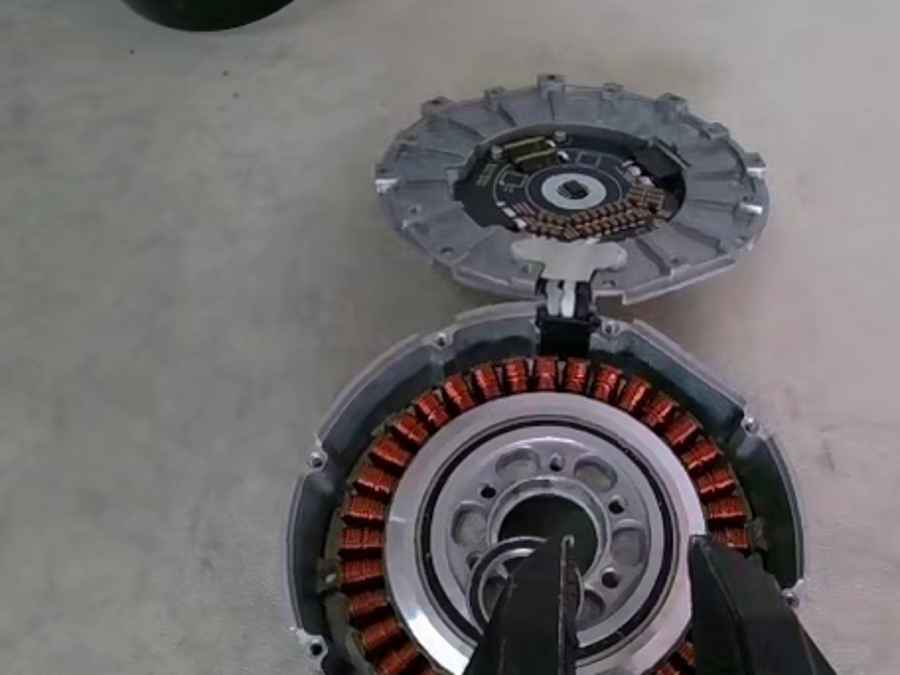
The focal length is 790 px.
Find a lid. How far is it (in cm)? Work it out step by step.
Location: (551, 190)
Endpoints: (386, 210), (763, 171)
Size in pixels = sqrt((763 - 386)^2 + (210 - 171)^2) = 379 px
Physical size: about 8.9 cm
Distance from the camera = focal length * physical size / size in pixels = 790 * 8.9 / 379 = 18.6 cm
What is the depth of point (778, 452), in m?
0.145
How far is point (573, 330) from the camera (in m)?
0.156
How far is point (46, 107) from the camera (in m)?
0.206
